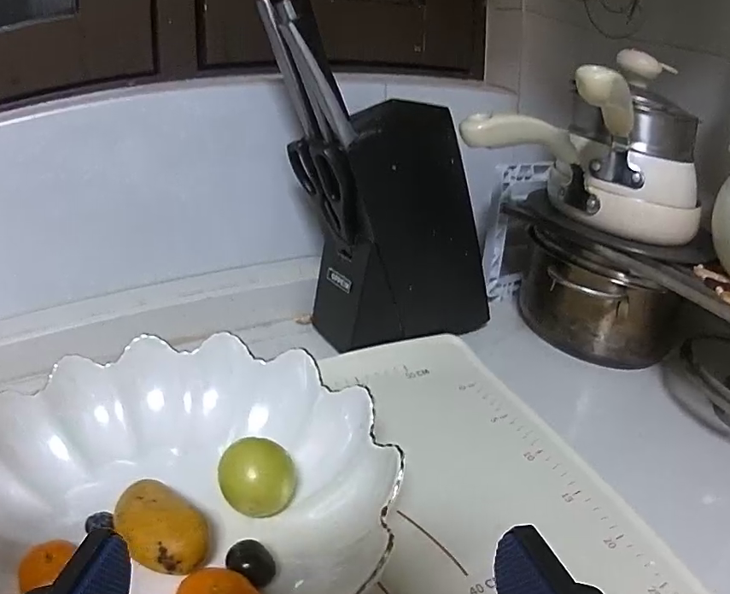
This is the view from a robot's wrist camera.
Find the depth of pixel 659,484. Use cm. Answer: 35.8 cm.
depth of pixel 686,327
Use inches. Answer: 20.1 in.
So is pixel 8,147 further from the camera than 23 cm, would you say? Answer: Yes.
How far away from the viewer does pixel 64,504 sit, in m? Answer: 0.294 m.
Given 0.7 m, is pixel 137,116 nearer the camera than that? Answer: Yes.
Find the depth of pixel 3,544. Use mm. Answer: 240 mm.
